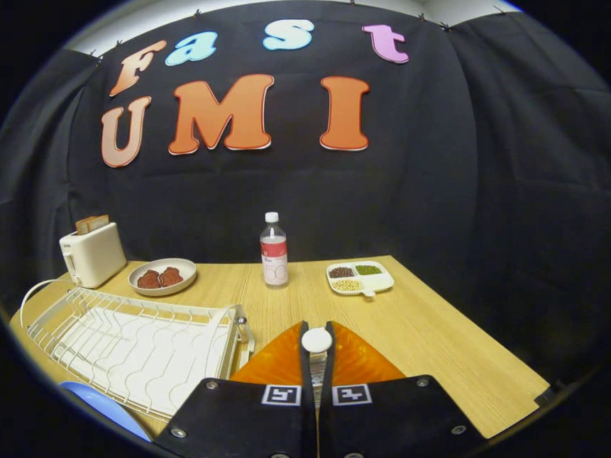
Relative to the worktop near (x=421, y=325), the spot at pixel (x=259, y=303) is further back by 0.107m.
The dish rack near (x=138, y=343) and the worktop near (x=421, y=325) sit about 0.478m from each other.
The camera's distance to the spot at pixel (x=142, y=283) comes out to 0.449m.
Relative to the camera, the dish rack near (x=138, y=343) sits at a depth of 0.257m.
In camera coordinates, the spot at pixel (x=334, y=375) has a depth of 0.082m.
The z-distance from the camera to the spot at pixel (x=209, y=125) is 0.598m.
